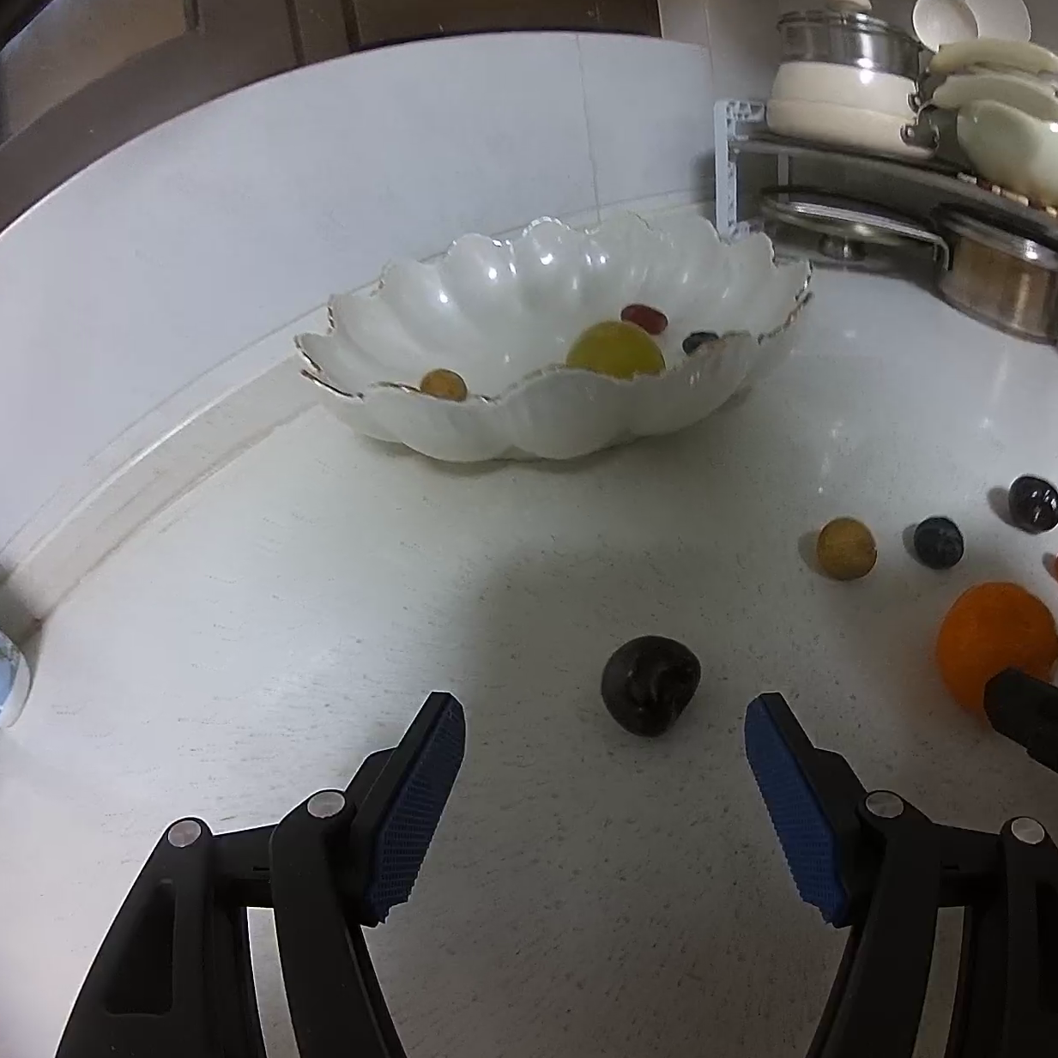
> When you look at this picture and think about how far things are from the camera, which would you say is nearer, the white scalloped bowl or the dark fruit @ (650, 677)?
The dark fruit
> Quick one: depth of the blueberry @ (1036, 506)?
About 181 mm
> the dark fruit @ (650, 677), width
About 26 mm
